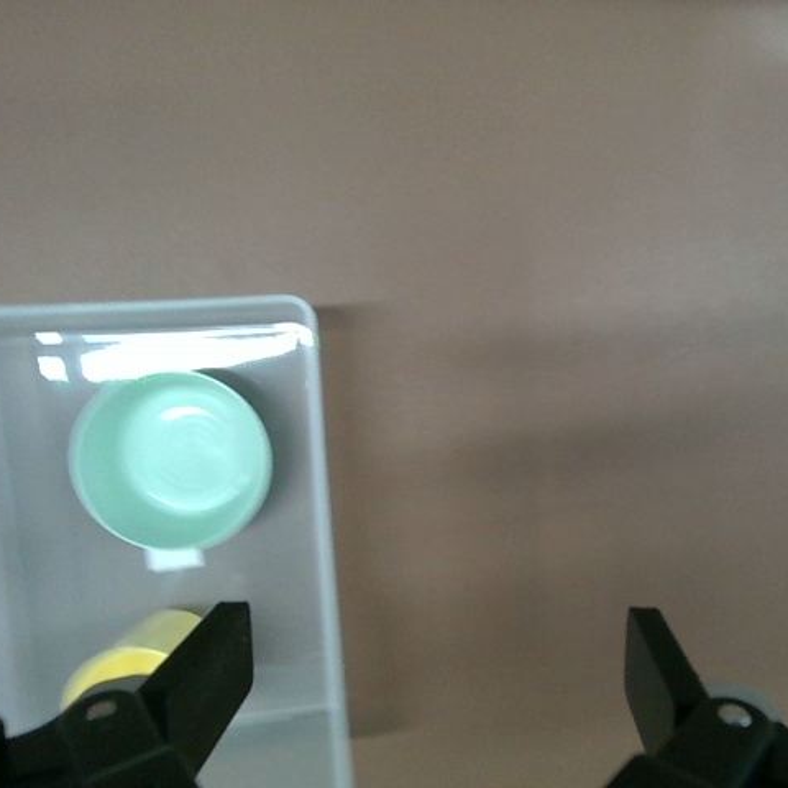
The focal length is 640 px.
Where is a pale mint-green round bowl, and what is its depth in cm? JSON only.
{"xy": [171, 450], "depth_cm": 45.2}
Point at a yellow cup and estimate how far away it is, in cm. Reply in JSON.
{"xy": [142, 649], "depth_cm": 38.1}
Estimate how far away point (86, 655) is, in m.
0.454
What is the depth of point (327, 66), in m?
0.450
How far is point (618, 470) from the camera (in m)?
0.511
